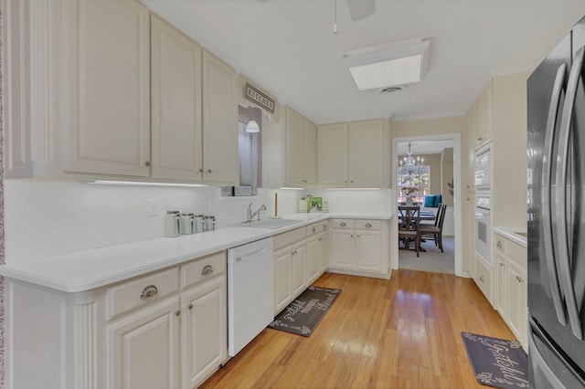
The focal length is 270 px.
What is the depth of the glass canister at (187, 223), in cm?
214.6
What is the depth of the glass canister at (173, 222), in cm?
202.3
